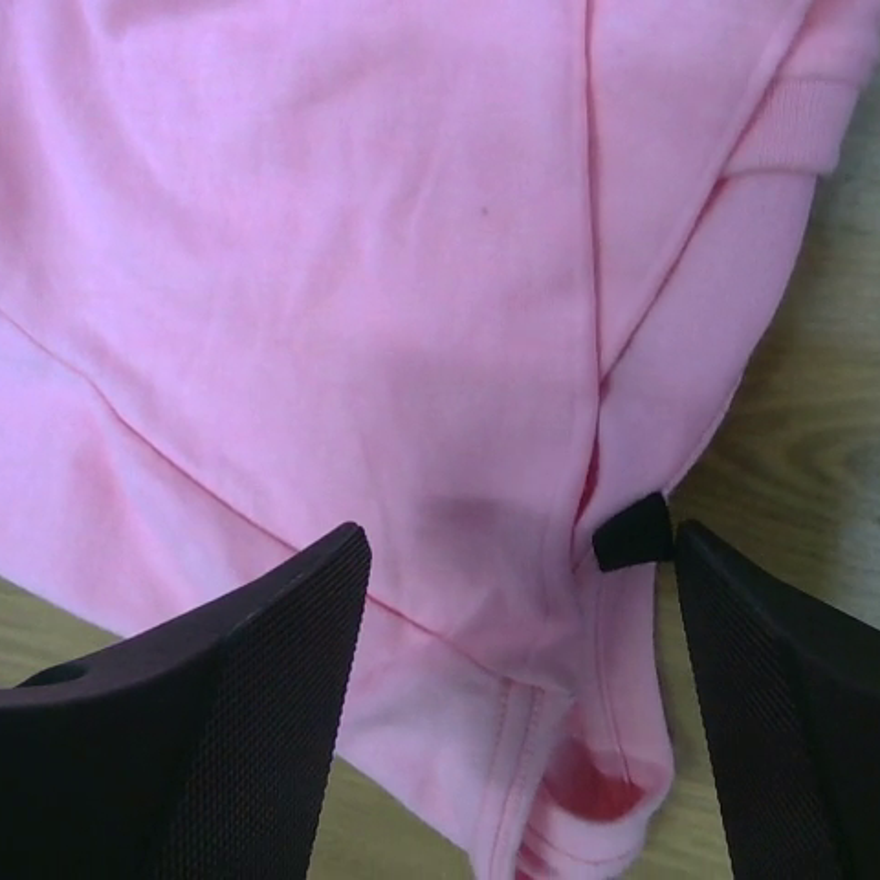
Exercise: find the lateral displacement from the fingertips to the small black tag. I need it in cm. 2.3 right
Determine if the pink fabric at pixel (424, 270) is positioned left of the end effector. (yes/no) yes
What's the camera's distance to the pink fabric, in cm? 15.6
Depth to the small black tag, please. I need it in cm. 14.2
